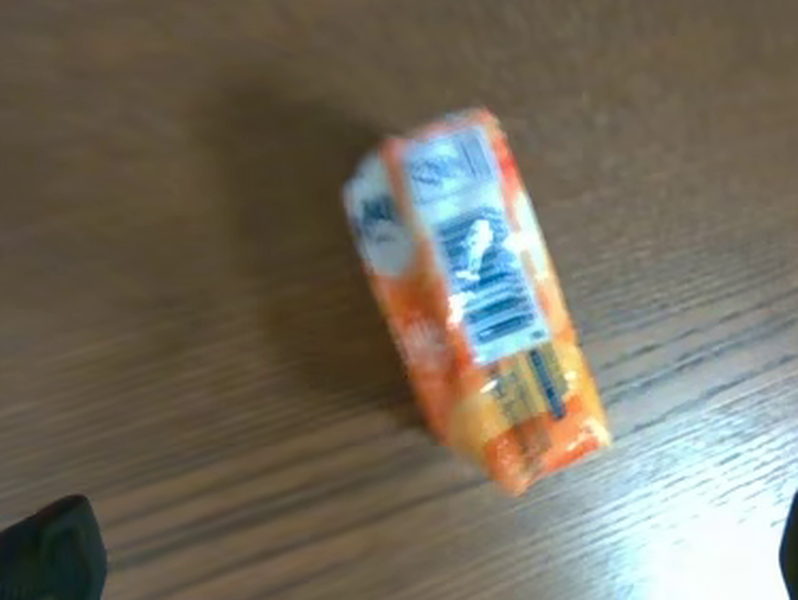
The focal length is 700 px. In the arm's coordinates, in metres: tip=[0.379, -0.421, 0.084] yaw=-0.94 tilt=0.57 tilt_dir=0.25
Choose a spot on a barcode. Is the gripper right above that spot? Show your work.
Barcode: pixel (504, 325)
Where the gripper would land: (365, 437)
Gap right in the picture ≈ 0.020 m
Gap up in the picture ≈ 0.029 m
Picture right, in the arm's axes = (cos(yaw), sin(yaw)) = (cos(-0.94), sin(-0.94)) = (0.590, -0.808)
Picture up, in the arm's axes = (-sin(yaw), cos(yaw)) = (0.808, 0.590)
Move = gap right × picture right + gap up × picture up = 0.020 × (0.590, -0.808) + 0.029 × (0.808, 0.590) = (0.035, 0.001) m
New position = tip + move = (0.379, -0.421) + (0.035, 0.001) = (0.414, -0.420) m
Length of the move = √(0.035² + 0.001²) = 0.035 m
Lined up (within 0.02 m)? 0.035 ≥ 0.02, so no
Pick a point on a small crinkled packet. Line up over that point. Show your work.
Small crinkled packet: pixel (434, 195)
Where the gripper would land: (365, 437)
Gap right in the picture ≈ 0.005 m
Gap up in the picture ≈ 0.053 m
Picture right, in the arm's axes = (cos(yaw), sin(yaw)) = (cos(-0.94), sin(-0.94)) = (0.590, -0.808)
Picture up, in the arm's axes = (-sin(yaw), cos(yaw)) = (0.808, 0.590)
Move = gap right × picture right + gap up × picture up = 0.005 × (0.590, -0.808) + 0.053 × (0.808, 0.590) = (0.046, 0.027) m
New position = tip + move = (0.379, -0.421) + (0.046, 0.027) = (0.425, -0.394) m
Length of the move = √(0.046² + 0.027²) = 0.053 m
Lined up before moving (within 0.02 m)? 0.053 ≥ 0.02, so no
